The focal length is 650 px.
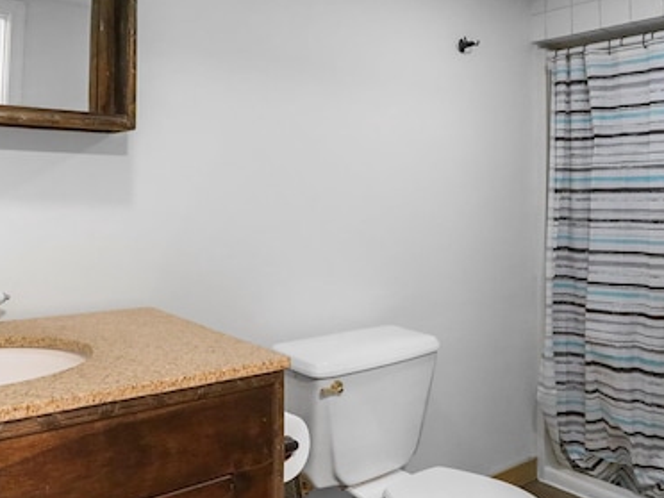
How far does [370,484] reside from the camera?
1.97m

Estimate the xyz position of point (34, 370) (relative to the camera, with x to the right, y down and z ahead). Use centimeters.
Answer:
(-61, 25, 133)

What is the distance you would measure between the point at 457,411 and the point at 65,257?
1.66 m

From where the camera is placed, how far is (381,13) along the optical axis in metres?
2.21

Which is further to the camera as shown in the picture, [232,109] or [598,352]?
[598,352]

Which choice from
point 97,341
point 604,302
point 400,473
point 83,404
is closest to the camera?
point 83,404

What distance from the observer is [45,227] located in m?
1.53

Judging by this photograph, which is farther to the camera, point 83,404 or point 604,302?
point 604,302

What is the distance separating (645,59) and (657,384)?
1.22 m

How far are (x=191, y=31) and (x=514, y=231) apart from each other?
167 cm

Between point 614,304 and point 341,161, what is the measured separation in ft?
4.16

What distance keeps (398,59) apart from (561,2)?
894 mm

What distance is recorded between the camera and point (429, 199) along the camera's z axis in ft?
8.00

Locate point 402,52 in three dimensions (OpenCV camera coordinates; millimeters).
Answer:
(251, -706, 2294)

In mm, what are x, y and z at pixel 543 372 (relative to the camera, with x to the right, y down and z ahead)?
(900, 519, 2853)

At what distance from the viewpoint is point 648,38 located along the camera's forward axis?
2471mm

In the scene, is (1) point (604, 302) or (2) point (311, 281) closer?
(2) point (311, 281)

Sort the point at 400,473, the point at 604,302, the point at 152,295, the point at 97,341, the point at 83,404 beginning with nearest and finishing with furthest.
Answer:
the point at 83,404, the point at 97,341, the point at 152,295, the point at 400,473, the point at 604,302

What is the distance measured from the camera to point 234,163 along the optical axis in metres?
1.86

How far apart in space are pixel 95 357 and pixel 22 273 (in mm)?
478

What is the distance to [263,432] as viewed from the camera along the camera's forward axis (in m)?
1.21

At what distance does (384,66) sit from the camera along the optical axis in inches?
88.2

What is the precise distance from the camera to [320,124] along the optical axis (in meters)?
2.07
